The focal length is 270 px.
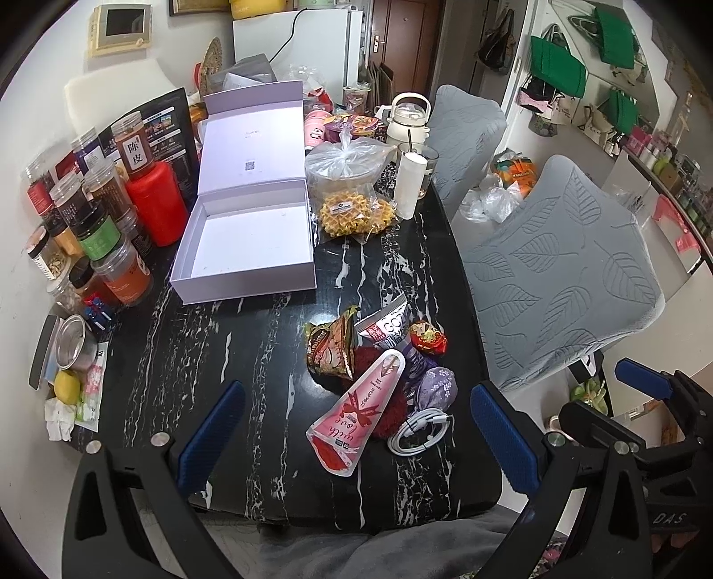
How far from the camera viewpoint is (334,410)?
10.89 inches

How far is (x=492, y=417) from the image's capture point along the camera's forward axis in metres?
0.085

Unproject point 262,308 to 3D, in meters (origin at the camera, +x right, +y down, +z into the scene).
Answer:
(-0.135, 0.011, 0.385)

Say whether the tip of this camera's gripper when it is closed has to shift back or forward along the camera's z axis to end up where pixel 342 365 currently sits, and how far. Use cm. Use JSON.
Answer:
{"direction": "forward", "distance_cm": 15.8}

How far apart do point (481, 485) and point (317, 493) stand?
20.3 centimetres

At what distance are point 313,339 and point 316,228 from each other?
0.223 m

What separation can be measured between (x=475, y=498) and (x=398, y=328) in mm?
244

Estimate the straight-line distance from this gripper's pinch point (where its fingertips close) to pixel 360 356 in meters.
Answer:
0.168

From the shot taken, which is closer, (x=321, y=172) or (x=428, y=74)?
(x=321, y=172)

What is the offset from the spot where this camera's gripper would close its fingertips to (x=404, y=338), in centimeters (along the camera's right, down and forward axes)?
(5.3, 0.4, 15.5)

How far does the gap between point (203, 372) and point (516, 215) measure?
72.8 cm

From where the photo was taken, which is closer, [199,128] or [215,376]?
[215,376]

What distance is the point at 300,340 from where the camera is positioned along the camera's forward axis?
1.185ft

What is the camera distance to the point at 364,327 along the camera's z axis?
0.290 meters

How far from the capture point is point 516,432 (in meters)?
0.069

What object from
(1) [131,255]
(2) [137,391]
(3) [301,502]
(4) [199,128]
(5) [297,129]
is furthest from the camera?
(4) [199,128]

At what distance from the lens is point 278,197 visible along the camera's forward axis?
49.6cm

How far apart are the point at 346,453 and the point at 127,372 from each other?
1.144 ft

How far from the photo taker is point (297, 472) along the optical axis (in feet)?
0.875

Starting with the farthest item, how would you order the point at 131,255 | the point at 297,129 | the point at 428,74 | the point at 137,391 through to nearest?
the point at 428,74 → the point at 297,129 → the point at 131,255 → the point at 137,391

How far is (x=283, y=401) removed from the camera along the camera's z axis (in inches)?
12.35

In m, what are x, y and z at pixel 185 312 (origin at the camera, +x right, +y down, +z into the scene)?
(-0.265, 0.017, 0.370)

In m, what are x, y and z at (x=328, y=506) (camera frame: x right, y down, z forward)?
(-0.030, 0.232, 0.246)

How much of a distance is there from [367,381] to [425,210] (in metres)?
0.401

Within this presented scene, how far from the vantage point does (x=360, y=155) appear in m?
0.450

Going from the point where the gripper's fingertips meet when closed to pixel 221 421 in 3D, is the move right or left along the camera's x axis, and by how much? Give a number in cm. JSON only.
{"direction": "left", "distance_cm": 4.8}
